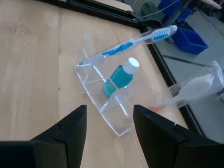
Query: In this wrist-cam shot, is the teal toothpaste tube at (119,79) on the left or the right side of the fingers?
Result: Right
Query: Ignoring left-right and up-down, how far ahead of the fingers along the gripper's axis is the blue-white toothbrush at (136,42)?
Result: 7.2 in
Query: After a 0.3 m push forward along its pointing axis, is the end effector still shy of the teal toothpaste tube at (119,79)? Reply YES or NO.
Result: NO
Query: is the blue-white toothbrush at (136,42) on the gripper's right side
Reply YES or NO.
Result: YES
